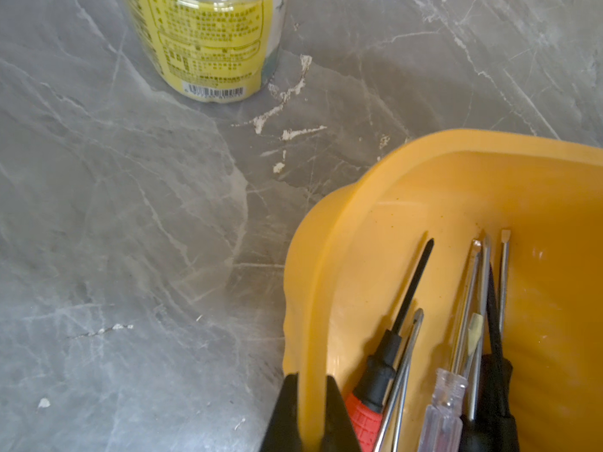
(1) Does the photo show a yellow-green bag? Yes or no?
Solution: No
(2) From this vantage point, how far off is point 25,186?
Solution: 5.4 in
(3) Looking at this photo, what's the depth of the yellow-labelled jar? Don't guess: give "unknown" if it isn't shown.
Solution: 4.5 in
